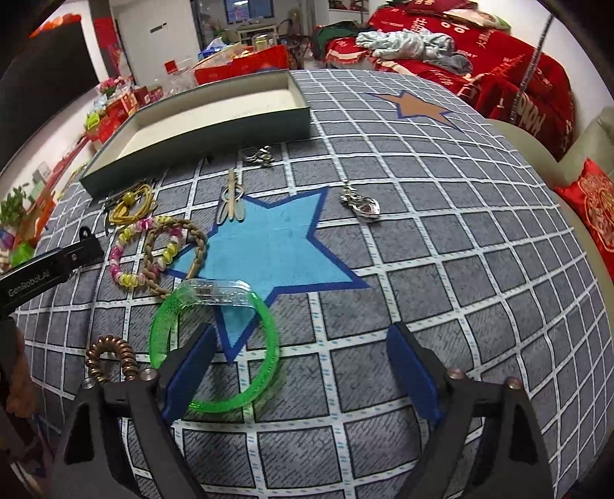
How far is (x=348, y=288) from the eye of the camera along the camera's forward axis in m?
0.133

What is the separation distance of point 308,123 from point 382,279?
16.5 cm

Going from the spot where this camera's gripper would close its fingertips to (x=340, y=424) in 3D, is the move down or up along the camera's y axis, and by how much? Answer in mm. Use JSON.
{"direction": "down", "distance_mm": 42}

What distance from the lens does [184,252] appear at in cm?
15.2

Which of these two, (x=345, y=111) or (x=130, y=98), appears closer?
(x=345, y=111)

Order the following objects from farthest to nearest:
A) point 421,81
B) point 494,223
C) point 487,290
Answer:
1. point 421,81
2. point 494,223
3. point 487,290

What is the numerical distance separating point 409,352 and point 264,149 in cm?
20.9

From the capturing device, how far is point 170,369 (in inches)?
2.72

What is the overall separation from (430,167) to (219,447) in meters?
0.269

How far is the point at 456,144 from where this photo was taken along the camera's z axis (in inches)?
8.52

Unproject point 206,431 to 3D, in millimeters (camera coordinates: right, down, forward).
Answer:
(-49, 88, 93)

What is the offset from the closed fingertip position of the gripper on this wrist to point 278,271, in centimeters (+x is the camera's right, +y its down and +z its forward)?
(-1.4, -3.1, 1.2)

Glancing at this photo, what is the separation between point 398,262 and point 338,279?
1.60 inches

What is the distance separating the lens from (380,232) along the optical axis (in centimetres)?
15.1

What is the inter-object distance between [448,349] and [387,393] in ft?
0.144

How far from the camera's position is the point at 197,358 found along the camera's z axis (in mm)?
85

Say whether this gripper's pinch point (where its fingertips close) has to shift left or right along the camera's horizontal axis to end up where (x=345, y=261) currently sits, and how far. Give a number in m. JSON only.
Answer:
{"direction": "right", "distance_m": 0.026}

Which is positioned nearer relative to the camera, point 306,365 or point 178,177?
point 306,365

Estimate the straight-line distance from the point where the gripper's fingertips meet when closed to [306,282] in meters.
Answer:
0.026

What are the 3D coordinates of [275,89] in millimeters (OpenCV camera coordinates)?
(-42, -286, 313)

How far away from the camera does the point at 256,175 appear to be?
0.190 metres

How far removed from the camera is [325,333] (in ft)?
0.394

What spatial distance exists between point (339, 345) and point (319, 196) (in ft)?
0.354

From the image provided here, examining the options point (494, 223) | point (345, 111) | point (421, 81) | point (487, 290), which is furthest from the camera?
point (421, 81)

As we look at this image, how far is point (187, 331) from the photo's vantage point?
12.4cm

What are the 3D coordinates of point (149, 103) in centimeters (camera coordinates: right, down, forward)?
(-183.6, -192.8, 193.7)

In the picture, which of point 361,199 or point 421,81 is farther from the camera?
point 421,81
